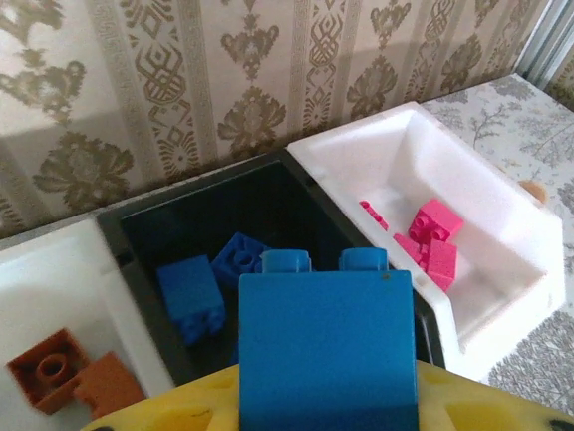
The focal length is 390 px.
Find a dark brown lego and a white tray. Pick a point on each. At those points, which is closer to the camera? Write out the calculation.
Dark brown lego: pixel (45, 371), depth ≈ 20.7 cm
White tray: pixel (395, 159), depth ≈ 33.0 cm
Compare the depths: 20.7 < 33.0
Closer: dark brown lego
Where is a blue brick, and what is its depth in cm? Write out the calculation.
Pixel: (329, 399)
Edges: (241, 365), (415, 363)
Size in pixels = √((415 - 241)² + (365 - 363)²) = 174 px
Actual size ≈ 3.0 cm
Depth = focal length × actual size / size in pixels = 390 × 3.0 / 174 = 6.7 cm
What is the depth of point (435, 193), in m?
0.32
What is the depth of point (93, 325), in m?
0.24
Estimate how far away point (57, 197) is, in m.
0.29
